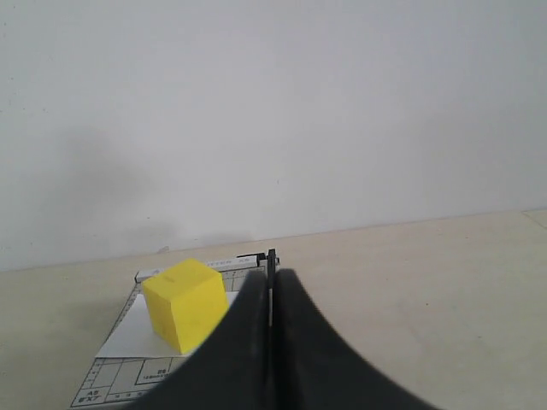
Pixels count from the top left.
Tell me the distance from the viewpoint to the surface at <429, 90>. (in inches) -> 25.1 in
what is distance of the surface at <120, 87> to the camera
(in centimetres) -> 63.3 cm
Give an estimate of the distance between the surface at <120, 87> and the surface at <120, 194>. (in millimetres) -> 175 mm
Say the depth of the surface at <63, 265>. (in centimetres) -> 75.0 cm
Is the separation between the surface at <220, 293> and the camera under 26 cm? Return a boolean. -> false
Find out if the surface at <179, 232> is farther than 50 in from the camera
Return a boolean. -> false
